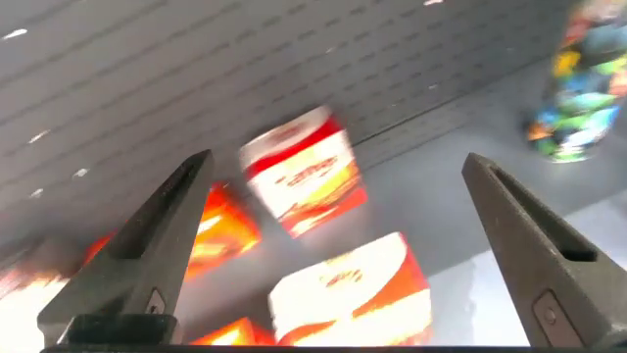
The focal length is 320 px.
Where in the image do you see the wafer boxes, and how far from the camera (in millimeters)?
(304, 181), 359 millimeters

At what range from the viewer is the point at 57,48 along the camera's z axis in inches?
9.91

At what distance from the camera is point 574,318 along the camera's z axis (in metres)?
0.067

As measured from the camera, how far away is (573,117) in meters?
0.322

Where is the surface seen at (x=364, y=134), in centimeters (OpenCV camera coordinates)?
(6.9, -6.1, 41.6)

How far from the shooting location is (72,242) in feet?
1.306

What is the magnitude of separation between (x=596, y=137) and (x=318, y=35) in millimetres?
317

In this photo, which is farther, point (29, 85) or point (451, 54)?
point (451, 54)

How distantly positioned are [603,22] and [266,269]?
0.407m

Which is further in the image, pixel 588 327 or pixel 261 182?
pixel 261 182

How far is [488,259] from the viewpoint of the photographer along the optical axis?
0.333 metres

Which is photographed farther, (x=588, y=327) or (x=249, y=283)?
(x=249, y=283)

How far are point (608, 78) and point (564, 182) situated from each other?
0.392 ft

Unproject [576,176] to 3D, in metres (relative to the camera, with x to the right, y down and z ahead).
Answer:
(0.297, -0.005, 0.354)

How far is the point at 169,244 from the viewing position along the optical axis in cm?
8.3

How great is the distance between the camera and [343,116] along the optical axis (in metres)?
0.386

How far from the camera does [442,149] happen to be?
0.436m

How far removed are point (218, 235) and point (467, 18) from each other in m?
0.372
